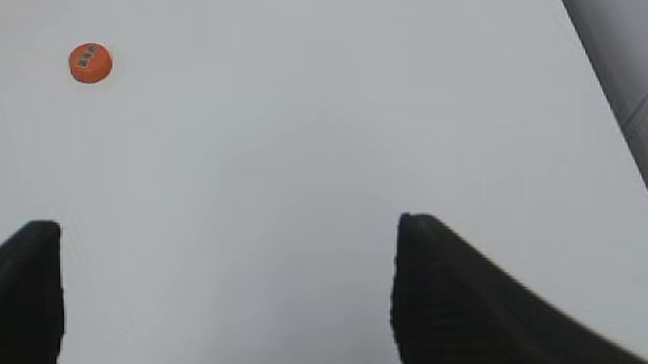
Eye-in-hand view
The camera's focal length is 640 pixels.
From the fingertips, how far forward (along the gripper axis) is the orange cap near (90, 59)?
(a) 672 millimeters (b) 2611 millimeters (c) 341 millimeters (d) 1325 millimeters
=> c
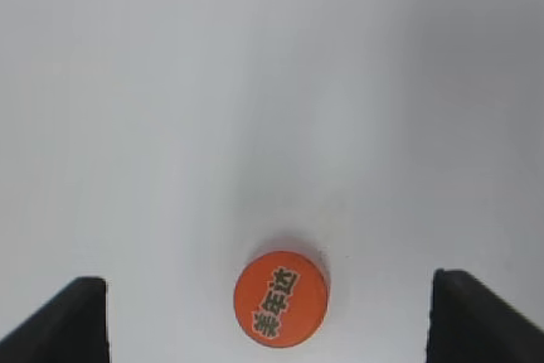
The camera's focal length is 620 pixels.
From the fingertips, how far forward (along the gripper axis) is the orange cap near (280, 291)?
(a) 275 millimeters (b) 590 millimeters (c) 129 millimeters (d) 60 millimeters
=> d
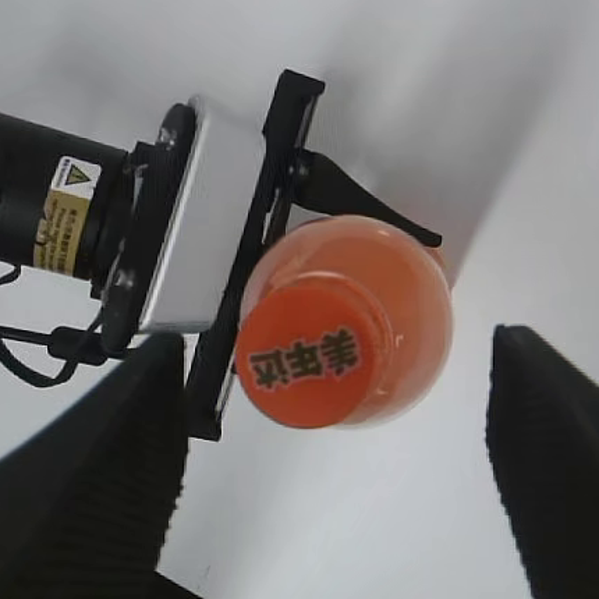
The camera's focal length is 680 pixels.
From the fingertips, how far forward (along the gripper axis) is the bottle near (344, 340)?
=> 14 millimeters.
